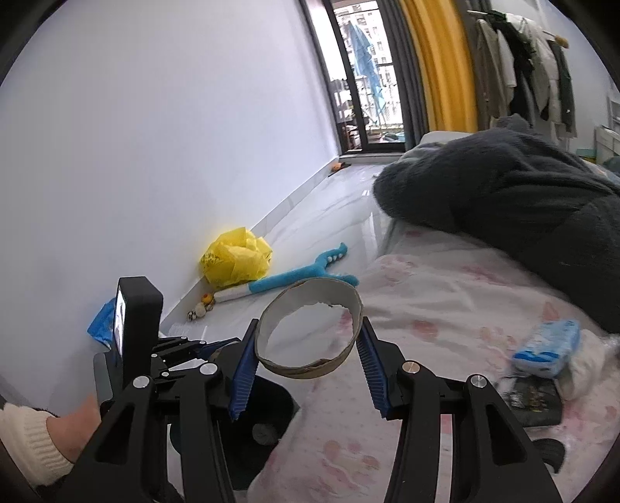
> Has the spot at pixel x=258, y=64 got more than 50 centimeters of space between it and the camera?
yes
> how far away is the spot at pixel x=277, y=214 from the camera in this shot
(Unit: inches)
58.2 inches
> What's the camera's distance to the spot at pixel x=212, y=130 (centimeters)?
96.5 centimeters
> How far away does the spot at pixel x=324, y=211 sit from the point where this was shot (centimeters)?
144.8 centimeters
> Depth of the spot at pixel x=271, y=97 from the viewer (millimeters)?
1271 millimeters
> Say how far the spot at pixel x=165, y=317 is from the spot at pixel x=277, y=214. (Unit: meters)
0.910 meters
